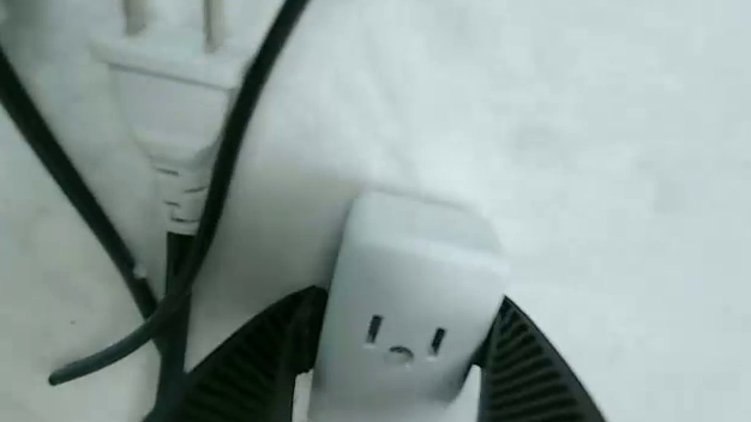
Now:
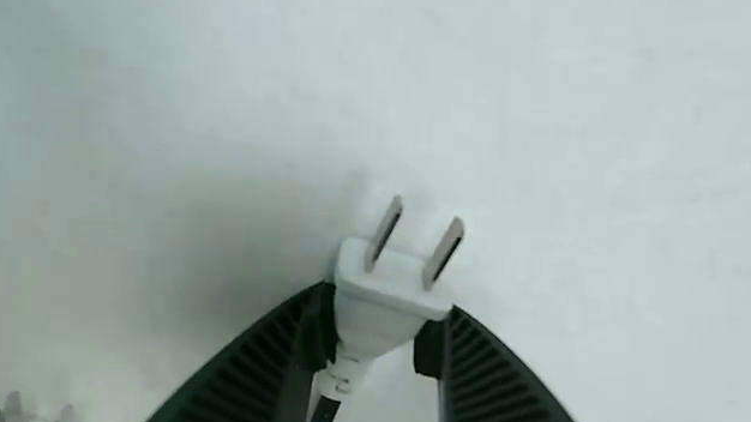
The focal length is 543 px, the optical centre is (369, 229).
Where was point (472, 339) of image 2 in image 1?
on the gripper
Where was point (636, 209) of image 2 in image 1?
out of view
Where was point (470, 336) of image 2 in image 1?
on the gripper
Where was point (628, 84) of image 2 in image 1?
out of view
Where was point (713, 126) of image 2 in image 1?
out of view
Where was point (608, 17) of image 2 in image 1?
out of view
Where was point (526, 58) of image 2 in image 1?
out of view
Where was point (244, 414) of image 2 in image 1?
on the gripper
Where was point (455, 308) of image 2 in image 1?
on the gripper
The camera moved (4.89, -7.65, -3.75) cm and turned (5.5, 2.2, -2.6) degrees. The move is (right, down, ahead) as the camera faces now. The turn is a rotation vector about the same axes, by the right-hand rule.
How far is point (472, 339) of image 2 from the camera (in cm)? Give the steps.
In image 1: it moves with the camera, so can't triangulate
Estimated depth ≈ 10.7 cm
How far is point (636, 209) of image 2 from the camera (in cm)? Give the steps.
In image 1: out of view, so can't triangulate
Estimated depth ≈ 12.0 cm
